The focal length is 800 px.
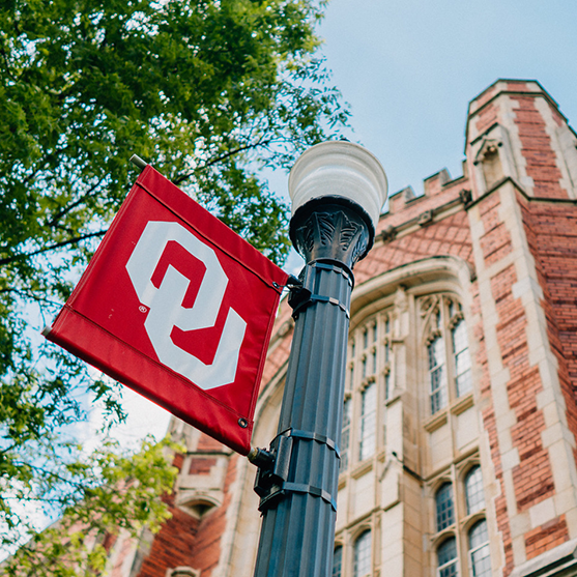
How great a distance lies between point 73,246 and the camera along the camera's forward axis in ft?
25.8

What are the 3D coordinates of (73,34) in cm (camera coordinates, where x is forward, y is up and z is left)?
(715, 224, 190)

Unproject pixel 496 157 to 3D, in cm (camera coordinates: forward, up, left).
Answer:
(1430, 236, -377)

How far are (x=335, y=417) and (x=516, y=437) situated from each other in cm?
656

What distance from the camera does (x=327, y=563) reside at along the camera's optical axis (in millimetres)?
2640

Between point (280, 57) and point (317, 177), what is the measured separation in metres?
5.50

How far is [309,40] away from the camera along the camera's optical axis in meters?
9.25

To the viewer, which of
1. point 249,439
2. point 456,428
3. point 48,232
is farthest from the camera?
point 456,428

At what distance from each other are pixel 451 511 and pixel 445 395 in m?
2.39

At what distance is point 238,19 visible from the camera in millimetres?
7994

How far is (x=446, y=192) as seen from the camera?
702 inches

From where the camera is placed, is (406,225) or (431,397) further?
(406,225)

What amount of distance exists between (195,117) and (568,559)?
5.48 meters

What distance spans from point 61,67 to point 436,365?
29.3ft

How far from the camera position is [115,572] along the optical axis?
14.8 metres

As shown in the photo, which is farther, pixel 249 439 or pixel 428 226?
pixel 428 226

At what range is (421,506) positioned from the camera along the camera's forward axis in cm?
1167

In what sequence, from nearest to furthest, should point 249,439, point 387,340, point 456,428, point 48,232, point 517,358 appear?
1. point 249,439
2. point 48,232
3. point 517,358
4. point 456,428
5. point 387,340

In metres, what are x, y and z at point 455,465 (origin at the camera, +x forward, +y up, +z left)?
(11.61, -2.61, -2.45)

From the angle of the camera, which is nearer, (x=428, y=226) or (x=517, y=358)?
(x=517, y=358)

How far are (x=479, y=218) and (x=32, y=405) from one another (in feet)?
26.5

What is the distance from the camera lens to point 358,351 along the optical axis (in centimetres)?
1594

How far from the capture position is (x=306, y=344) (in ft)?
10.6
